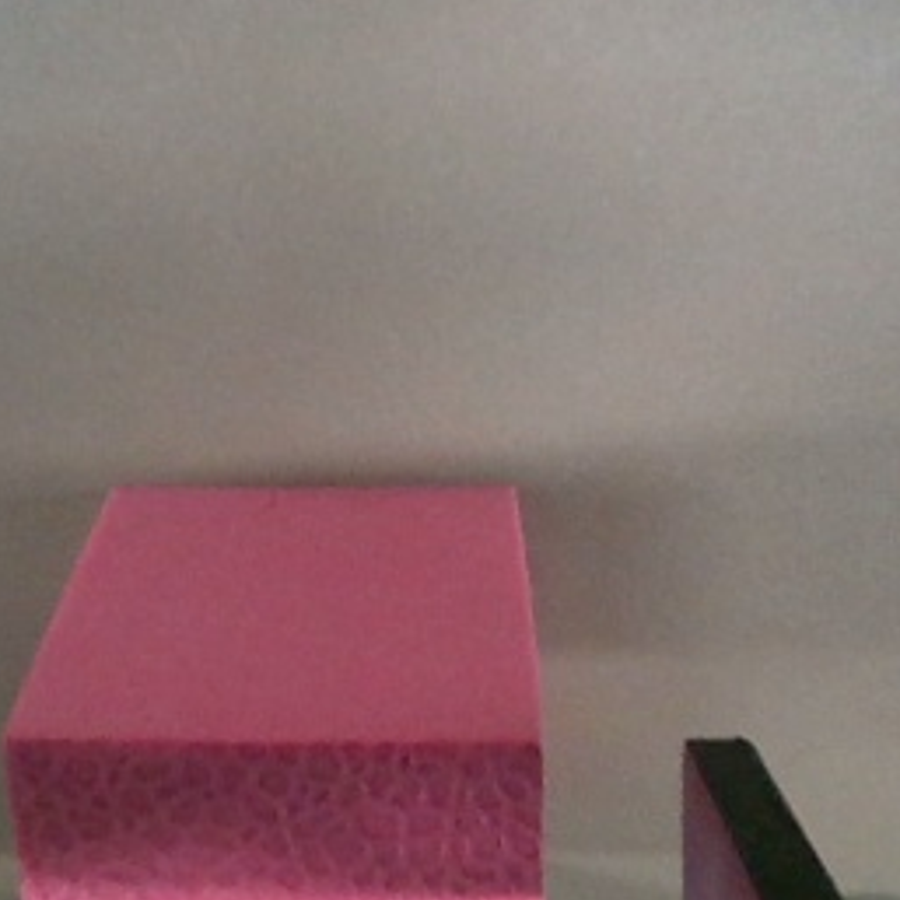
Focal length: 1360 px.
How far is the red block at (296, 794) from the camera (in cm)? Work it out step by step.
Physical size ≈ 5.5 cm
Edge pixels: (8, 794), (541, 794)
Size in the image = 541 - 8 = 533 px
Distance = focal length · physical size / size in the image = 1360 · 5.5 / 533 = 14.0 cm
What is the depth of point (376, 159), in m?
0.181
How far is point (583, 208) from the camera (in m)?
0.182
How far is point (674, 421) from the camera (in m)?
0.191
